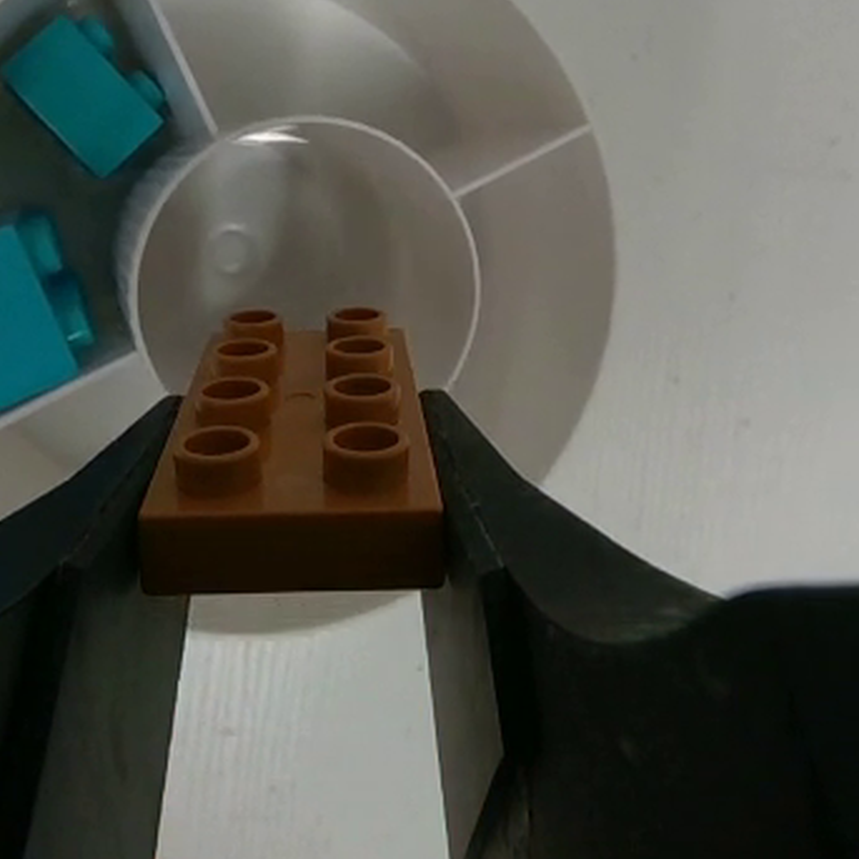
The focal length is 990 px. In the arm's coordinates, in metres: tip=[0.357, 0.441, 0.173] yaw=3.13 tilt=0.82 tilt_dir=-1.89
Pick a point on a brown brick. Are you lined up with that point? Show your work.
Brown brick: pixel (294, 444)
Going straight down, the gripper lands at: (308, 415)
Error right in the picture ≈ -0.008 m
Error up in the picture ≈ 0.003 m
Picture right, in the arm's axes = (cos(yaw), sin(yaw)) = (cos(3.13), sin(3.13)) = (-1.000, 0.012)
Picture up, in the arm's axes = (-sin(yaw), cos(yaw)) = (-0.012, -1.000)
Move = error right × picture right + error up × picture up = -0.008 × (-1.000, 0.012) + 0.003 × (-0.012, -1.000) = (0.008, -0.003) m
Goal = tip + move = (0.357, 0.441) + (0.008, -0.003) = (0.365, 0.438) m
Length of the move = √(0.008² + (-0.003)²) = 0.009 m
Lined up (within 0.02 m)? 0.009 < 0.02, so yes
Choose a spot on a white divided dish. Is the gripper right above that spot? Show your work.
White divided dish: pixel (539, 156)
Going straight down, the gripper lands at: (308, 415)
Error right in the picture ≈ 0.069 m
Error up in the picture ≈ 0.040 m
Picture right, in the arm's axes = (cos(yaw), sin(yaw)) = (cos(3.13), sin(3.13)) = (-1.000, 0.012)
Picture up, in the arm's axes = (-sin(yaw), cos(yaw)) = (-0.012, -1.000)
Move = error right × picture right + error up × picture up = 0.069 × (-1.000, 0.012) + 0.040 × (-0.012, -1.000) = (-0.069, -0.039) m
Goal = tip + move = (0.357, 0.441) + (-0.069, -0.039) = (0.288, 0.402) m
Length of the move = √((-0.069)² + (-0.039)²) = 0.079 m
Lined up (within 0.02 m)? 0.079 ≥ 0.02, so no
